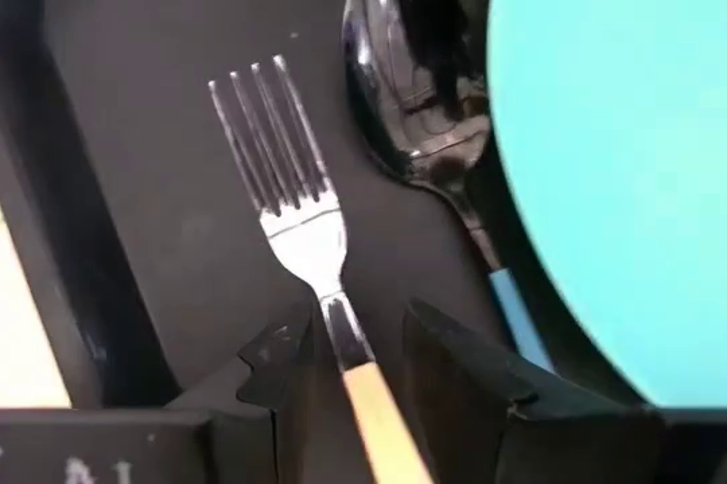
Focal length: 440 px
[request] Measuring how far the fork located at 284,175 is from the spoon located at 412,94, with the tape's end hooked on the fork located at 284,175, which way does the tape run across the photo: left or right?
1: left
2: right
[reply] 2
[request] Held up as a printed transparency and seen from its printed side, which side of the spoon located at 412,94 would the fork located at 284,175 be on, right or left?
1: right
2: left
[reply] 2
